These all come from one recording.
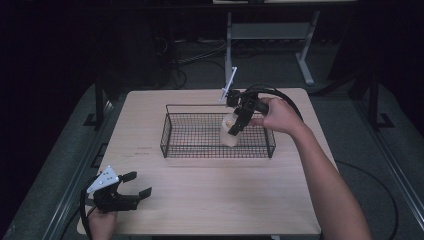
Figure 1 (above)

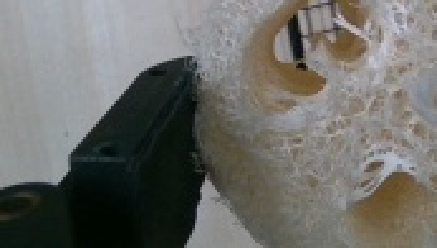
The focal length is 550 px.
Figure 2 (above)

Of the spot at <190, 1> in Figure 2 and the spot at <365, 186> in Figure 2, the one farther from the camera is the spot at <190, 1> in Figure 2.
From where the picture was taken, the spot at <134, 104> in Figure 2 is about 8.3 centimeters away.
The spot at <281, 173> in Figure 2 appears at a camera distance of 8.1 centimeters.
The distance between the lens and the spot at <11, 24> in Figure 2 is 29.0 centimeters.
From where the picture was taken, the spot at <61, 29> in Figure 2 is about 28.5 centimeters away.
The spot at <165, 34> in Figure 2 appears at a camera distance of 27.6 centimeters.
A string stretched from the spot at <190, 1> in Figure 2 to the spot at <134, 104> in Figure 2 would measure 19.8 centimeters.
